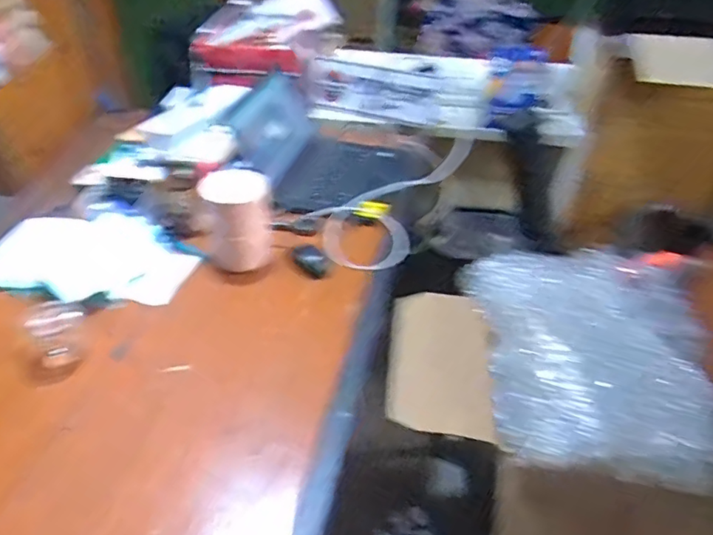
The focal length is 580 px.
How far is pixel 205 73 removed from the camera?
164.2cm

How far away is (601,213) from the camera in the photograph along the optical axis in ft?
7.050

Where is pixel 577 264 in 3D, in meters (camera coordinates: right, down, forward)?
(0.495, -0.008, 1.335)

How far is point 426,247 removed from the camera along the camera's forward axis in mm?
1745

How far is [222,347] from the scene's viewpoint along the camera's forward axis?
102.9 cm

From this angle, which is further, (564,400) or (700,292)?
(700,292)

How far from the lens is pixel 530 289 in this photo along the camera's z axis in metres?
1.229

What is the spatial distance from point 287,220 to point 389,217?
23.1 centimetres

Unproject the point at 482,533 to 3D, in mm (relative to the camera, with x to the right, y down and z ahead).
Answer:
(222, 473, 1046)

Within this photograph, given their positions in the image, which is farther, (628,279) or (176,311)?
(628,279)

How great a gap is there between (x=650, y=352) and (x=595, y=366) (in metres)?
0.156

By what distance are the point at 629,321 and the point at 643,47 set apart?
1.379 metres

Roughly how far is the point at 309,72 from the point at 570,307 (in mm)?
1000

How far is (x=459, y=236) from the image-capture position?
185.2 cm

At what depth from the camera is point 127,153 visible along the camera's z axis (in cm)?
136.8

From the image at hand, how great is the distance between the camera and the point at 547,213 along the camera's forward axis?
2.162 metres

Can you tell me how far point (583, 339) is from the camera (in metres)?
1.112

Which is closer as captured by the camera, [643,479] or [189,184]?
[643,479]

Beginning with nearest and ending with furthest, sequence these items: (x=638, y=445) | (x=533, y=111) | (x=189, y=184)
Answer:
(x=638, y=445)
(x=189, y=184)
(x=533, y=111)

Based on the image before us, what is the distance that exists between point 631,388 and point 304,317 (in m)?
0.600

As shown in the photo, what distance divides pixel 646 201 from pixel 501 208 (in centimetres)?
50.5

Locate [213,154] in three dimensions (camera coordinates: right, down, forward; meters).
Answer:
(-0.355, -0.281, 1.419)

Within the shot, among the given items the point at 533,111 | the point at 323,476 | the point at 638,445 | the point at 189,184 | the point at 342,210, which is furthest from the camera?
the point at 533,111
